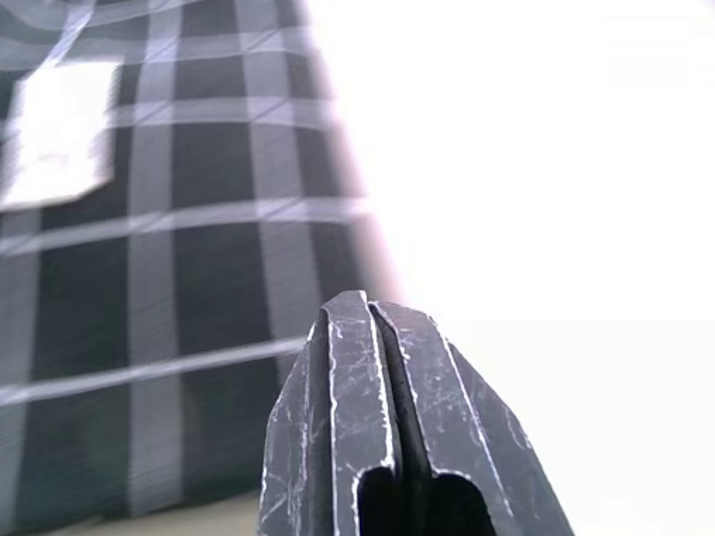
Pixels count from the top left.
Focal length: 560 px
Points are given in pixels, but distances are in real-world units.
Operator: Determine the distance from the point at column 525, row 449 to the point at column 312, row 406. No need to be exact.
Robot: 1 in
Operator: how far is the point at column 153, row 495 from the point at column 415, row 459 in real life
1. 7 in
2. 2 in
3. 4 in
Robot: 3.
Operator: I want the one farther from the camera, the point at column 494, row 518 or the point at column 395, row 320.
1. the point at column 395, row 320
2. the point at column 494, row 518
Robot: 1.
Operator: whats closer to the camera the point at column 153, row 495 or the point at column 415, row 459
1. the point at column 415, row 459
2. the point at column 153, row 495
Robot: 1.
